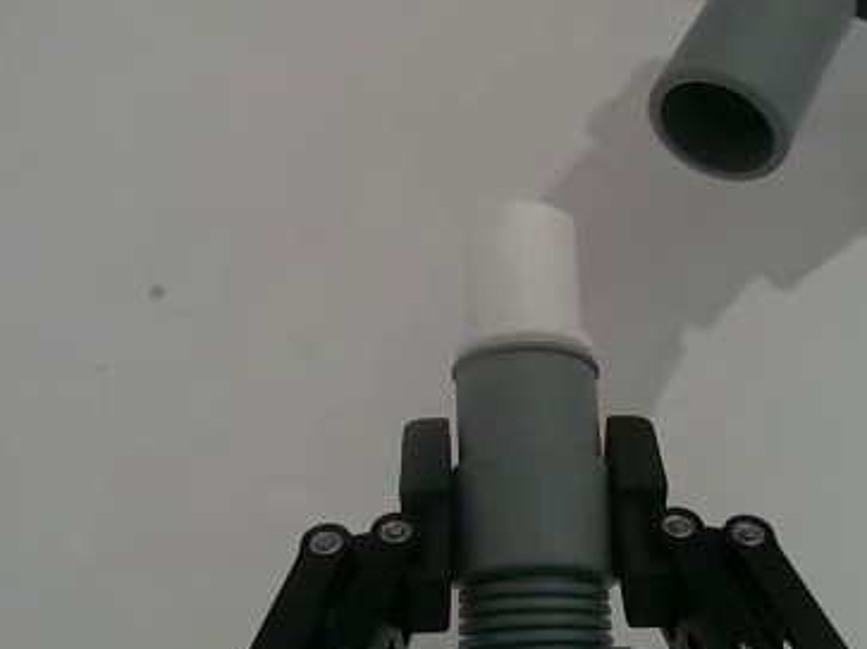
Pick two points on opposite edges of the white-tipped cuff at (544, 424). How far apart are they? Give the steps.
True span: about 2.2 cm
Edges: (456, 428), (599, 423)
Span in pixels = sqrt((599 - 456)^2 + (428 - 423)^2) = 143 px
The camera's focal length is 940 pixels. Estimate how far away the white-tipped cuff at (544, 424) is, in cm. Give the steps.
Distance = focal length * true span / span in pixels = 940 * 2.2 / 143 = 14.5 cm
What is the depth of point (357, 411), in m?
0.250
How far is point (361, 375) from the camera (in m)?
0.256
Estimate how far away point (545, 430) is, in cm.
14.1
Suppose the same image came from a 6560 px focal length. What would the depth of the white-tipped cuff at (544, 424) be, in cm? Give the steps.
Distance = focal length * true span / span in pixels = 6560 * 2.2 / 143 = 100.9 cm
